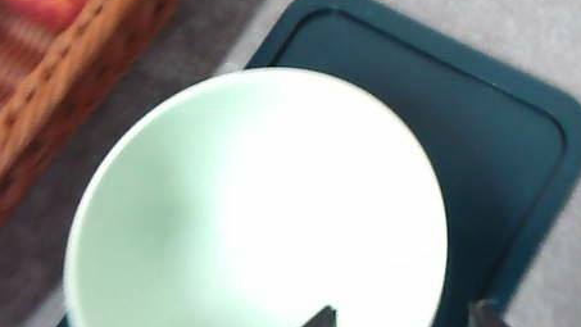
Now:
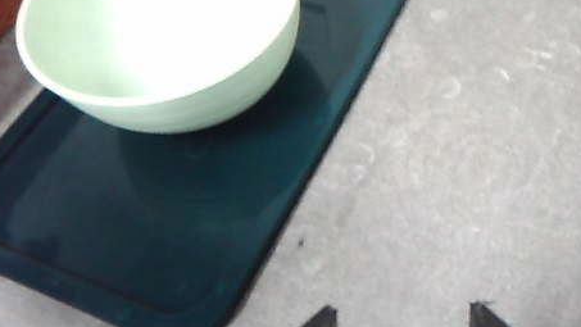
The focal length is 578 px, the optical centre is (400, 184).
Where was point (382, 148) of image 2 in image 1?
out of view
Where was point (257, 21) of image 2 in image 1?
[376, 222]
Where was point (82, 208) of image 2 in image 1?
out of view
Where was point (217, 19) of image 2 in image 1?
[325, 198]
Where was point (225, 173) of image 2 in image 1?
out of view
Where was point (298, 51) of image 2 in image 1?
hidden
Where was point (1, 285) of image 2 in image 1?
out of view
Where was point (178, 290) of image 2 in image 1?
out of view
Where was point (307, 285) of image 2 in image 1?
out of view
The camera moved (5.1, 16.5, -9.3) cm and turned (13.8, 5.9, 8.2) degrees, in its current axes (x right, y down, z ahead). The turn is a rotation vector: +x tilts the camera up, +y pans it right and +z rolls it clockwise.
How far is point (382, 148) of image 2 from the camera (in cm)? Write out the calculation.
Same point in image 1: out of view, so can't triangulate
Depth by eye ~ 30.0 cm
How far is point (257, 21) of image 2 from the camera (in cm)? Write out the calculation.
Same point in image 1: (376, 222)
Lens distortion: small
Corrected for the turn = (376, 222) rotated by (-13.8, -5.9, -8.2) degrees = (330, 375)
Parallax in y = 375 - 21 = 354 px
Pixels from centre = 375 - 184 = 191 px
Depth = (focal length * move down - pixels from centre * move ahead) / parallax = (578 * 16.5 - 191 * (-9.3)) / 354 = (9537 - (-1776.3)) / 354 = 11313.3 / 354 = 32.0 cm
